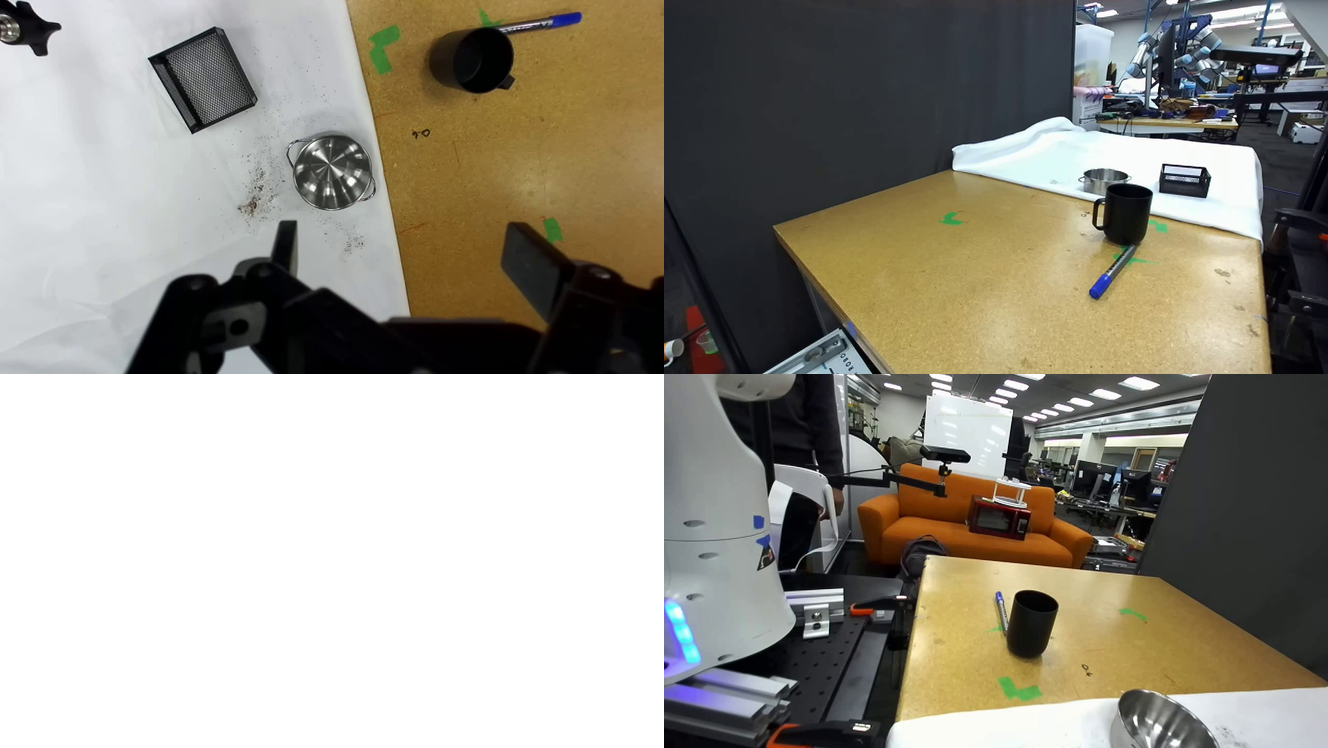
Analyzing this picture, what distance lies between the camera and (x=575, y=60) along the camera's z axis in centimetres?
61.8

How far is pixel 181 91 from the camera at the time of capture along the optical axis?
0.565 metres

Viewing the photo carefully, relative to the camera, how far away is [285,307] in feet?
0.307

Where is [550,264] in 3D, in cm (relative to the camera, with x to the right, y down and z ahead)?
(7.3, 2.5, 12.8)

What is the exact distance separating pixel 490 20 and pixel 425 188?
0.926 ft

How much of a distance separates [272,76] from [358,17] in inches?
6.07

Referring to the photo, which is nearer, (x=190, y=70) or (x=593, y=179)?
(x=190, y=70)

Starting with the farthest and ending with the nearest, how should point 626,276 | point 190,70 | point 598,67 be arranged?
point 626,276 → point 598,67 → point 190,70

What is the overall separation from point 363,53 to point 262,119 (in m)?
0.187

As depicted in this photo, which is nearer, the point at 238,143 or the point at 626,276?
the point at 238,143

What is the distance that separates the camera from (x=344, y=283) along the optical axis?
709mm

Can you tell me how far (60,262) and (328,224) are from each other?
1.509 feet

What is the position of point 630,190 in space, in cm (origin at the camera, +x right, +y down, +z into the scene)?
(56.0, 0.2, 71.2)

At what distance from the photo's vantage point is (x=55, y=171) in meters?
0.593

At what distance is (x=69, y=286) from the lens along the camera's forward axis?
66.1 centimetres

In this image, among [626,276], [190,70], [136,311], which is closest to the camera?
[190,70]

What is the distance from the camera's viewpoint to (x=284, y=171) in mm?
630

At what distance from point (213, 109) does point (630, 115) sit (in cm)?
70.5

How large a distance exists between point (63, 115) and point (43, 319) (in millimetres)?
376

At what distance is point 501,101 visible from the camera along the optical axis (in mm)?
629

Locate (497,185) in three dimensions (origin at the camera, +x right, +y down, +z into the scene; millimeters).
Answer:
(297, -6, 680)

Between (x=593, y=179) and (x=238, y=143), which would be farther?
(x=593, y=179)

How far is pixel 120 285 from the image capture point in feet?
2.196
